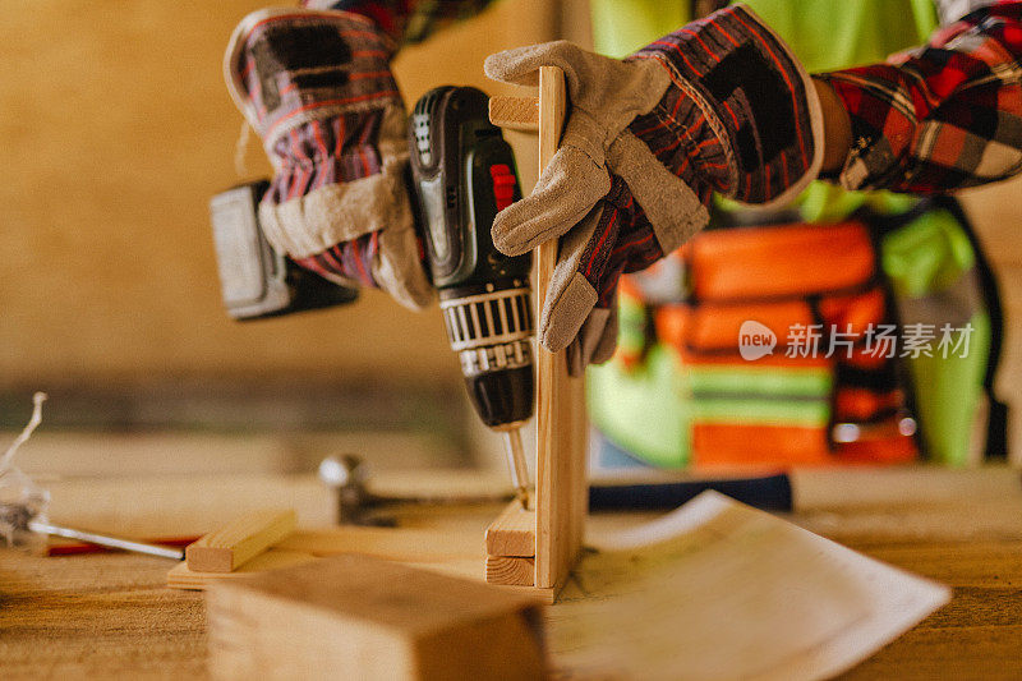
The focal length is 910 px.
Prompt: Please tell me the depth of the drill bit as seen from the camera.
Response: 0.573 meters

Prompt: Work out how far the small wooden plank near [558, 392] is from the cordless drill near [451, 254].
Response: 0.102 meters

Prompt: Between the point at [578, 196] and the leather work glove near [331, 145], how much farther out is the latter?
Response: 0.111 meters

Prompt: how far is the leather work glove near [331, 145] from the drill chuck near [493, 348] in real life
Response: 0.170 meters

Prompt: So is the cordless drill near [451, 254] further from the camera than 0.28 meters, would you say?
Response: yes

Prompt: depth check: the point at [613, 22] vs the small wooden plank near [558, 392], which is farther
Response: the point at [613, 22]

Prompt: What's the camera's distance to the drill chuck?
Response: 0.529 meters

